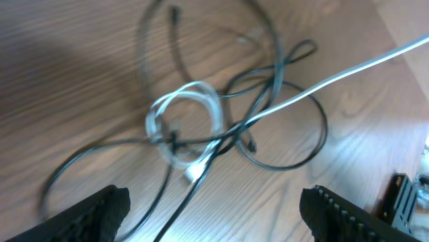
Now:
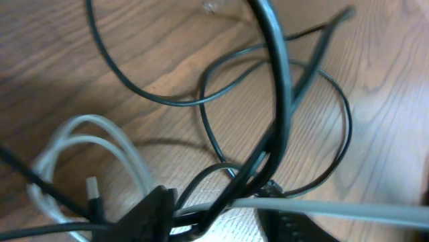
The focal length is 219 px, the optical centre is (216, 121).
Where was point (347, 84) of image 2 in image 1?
[329, 106]
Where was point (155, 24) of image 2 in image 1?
[207, 46]
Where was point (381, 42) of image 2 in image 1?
[363, 82]
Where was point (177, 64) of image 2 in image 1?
[216, 72]
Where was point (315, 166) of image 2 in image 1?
[294, 156]
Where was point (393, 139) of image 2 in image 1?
[359, 154]
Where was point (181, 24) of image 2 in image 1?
[222, 48]
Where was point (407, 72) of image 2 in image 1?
[382, 109]
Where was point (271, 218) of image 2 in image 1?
on the gripper
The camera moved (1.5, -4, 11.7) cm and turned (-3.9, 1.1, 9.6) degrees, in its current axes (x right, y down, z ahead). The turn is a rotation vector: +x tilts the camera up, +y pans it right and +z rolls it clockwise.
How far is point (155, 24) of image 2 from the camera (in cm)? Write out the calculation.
Same point in image 1: (207, 46)
Lens distortion: small
Without the rotation = (207, 46) rotated by (3.9, -1.1, -9.6) degrees = (189, 32)
Disparity in x = 189 - 155 = 34 px
Pixels from centre = 189 - 216 = -27 px
Depth = (focal length · move right - pixels from centre · move ahead) / disparity = (219 · 1.5 - (-27) · 11.7) / 34 = (328.5 - (-315.9)) / 34 = 644.4 / 34 = 19.0 cm
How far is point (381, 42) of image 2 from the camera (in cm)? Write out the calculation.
Same point in image 1: (363, 82)
Lens distortion: small
Without the rotation = (363, 82) rotated by (3.9, -1.1, -9.6) degrees = (350, 43)
Disparity in x = 350 - 381 = -31 px
Pixels from centre = 350 - 216 = 134 px
Depth = (focal length · move right - pixels from centre · move ahead) / disparity = (219 · 1.5 - 134 · 11.7) / (-31) = (328.5 - 1567.8) / (-31) = -1239.3 / (-31) = 40.0 cm
